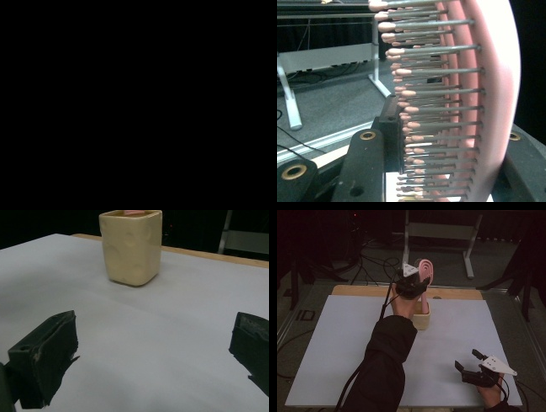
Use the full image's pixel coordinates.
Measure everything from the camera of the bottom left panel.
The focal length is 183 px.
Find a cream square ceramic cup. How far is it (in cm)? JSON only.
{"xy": [132, 245], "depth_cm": 27.0}
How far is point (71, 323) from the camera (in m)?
0.084
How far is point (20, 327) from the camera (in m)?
0.244
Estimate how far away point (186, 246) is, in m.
1.758
